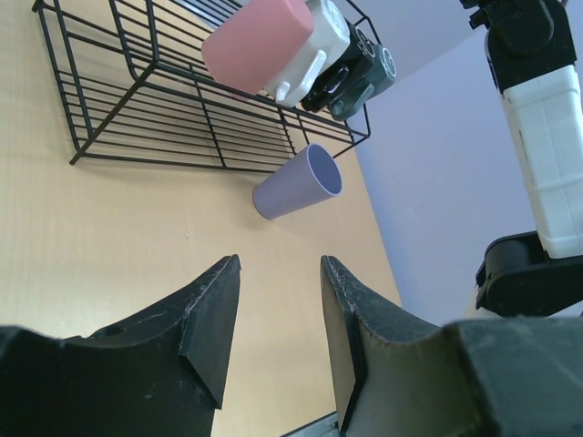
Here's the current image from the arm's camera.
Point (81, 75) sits 41.1 cm from the camera.
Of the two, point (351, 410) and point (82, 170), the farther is point (82, 170).
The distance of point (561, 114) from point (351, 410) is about 36.2 cm.
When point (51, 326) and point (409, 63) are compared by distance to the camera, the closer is point (51, 326).
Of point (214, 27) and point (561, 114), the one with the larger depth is point (214, 27).
